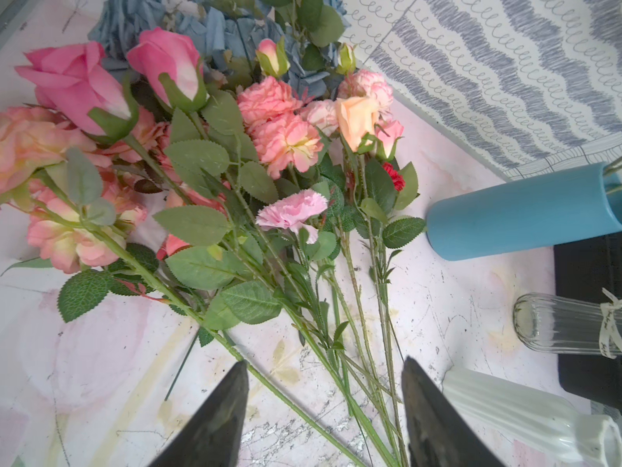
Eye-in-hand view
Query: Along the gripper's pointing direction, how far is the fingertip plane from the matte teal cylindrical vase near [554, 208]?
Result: approximately 20.5 centimeters
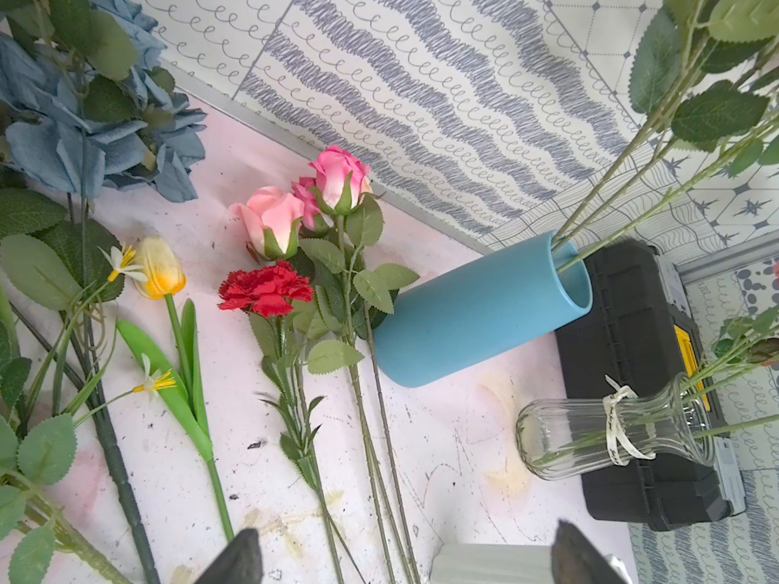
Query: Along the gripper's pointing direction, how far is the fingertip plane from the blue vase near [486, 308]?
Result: approximately 26.5 centimeters
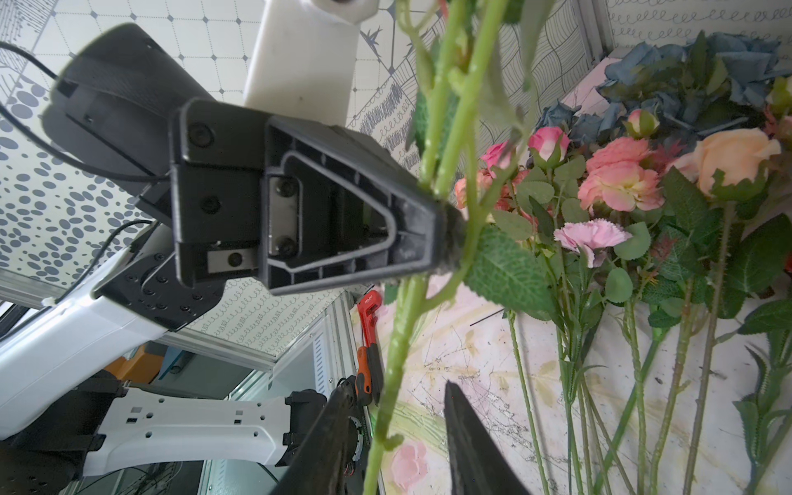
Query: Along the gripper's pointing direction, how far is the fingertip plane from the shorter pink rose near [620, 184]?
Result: approximately 23.5 centimeters
